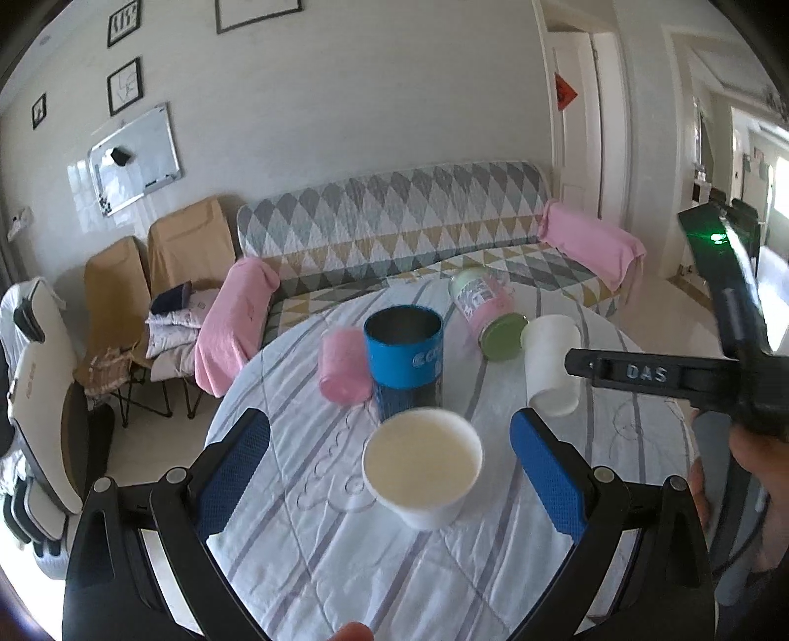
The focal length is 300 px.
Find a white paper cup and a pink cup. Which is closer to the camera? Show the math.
White paper cup: at (423, 459), depth ≈ 17.2 cm
Pink cup: at (343, 370), depth ≈ 29.1 cm
Depths: 17.2 < 29.1
Closer to the camera: white paper cup
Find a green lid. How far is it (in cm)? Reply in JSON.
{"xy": [499, 341], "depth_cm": 31.8}
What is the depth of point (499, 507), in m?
0.198
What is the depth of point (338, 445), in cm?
27.2
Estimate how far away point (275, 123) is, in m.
1.098
